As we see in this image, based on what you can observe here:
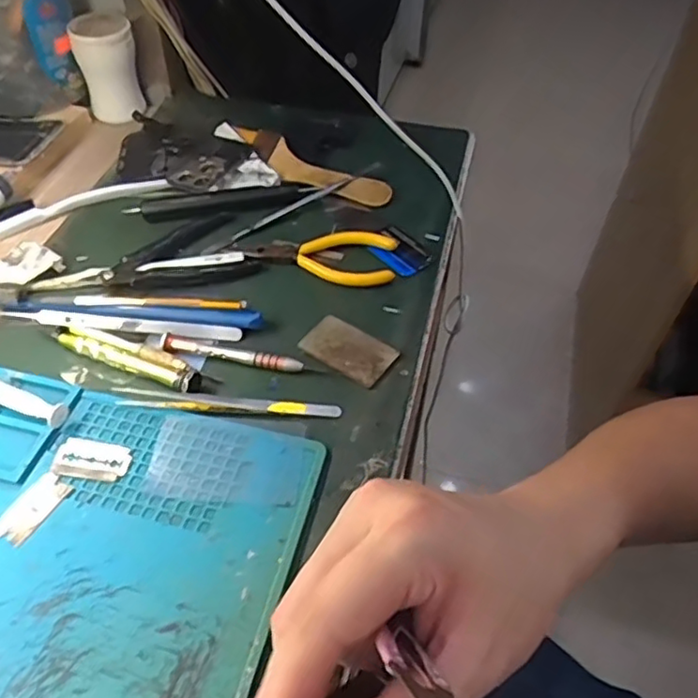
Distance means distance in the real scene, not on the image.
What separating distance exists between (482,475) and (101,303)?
1.146 metres

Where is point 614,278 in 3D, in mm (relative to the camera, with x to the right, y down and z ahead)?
(622, -166, 1457)

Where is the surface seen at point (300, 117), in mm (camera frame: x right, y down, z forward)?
(-46, -219, 590)

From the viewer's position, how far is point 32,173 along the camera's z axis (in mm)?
522

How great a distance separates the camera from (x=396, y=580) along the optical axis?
190mm

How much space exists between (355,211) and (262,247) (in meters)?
0.091

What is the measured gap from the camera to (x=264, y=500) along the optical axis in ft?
1.125

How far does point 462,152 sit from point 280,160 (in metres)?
0.175

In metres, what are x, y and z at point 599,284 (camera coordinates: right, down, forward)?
(0.598, -0.153, 1.485)

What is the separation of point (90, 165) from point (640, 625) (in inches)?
42.54

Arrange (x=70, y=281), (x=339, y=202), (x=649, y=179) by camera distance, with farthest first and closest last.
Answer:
1. (x=649, y=179)
2. (x=339, y=202)
3. (x=70, y=281)

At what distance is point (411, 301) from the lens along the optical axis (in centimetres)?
44.1

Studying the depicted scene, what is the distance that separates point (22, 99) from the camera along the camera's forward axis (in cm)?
56.3

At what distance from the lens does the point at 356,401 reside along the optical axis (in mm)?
389

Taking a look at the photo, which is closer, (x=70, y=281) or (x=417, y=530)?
(x=417, y=530)

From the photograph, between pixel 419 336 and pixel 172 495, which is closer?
pixel 172 495

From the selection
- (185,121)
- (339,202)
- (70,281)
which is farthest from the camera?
(185,121)

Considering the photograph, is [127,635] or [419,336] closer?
[127,635]

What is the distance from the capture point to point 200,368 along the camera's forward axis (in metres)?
0.404

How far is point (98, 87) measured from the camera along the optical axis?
1.899 ft

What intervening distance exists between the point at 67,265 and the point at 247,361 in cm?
17.6

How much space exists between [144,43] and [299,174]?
21.0 cm

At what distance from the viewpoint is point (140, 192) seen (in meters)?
0.516
